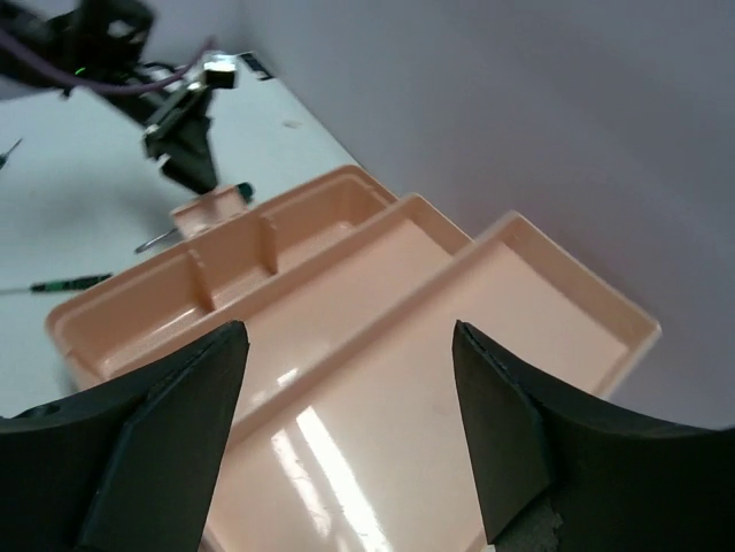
end effector lateral offset to the top tray near (431, 380):
5.8 centimeters to the right
TCP to the top tray near (431, 380) along tool axis:
9.2 centimeters
